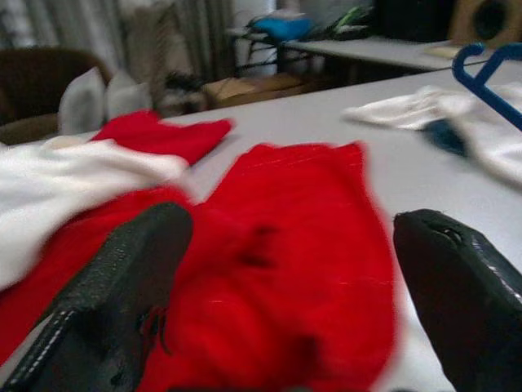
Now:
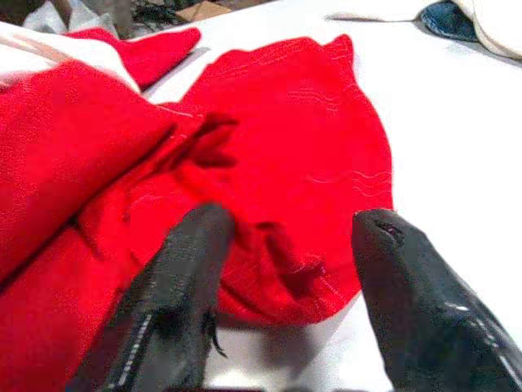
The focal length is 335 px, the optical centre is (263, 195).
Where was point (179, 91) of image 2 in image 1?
[214, 175]
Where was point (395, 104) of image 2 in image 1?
hidden
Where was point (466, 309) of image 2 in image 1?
on the gripper
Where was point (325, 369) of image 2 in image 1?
out of view
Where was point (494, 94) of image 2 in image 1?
[487, 212]
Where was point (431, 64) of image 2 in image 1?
[433, 176]
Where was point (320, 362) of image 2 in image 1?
out of view
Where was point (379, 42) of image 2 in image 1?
[389, 149]
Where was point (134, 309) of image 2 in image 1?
on the gripper
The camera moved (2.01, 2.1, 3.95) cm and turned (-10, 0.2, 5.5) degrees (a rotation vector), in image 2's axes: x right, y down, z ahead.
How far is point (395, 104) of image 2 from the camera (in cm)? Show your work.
Same point in image 1: hidden, so can't triangulate
Depth by eye ≈ 24.8 cm
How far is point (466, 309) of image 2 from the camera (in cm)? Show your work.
Same point in image 1: it moves with the camera, so can't triangulate
Depth by eye ≈ 5.8 cm
